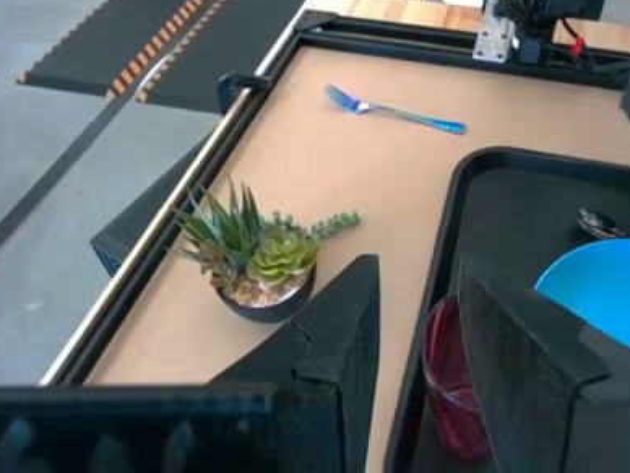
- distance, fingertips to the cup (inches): 16.8
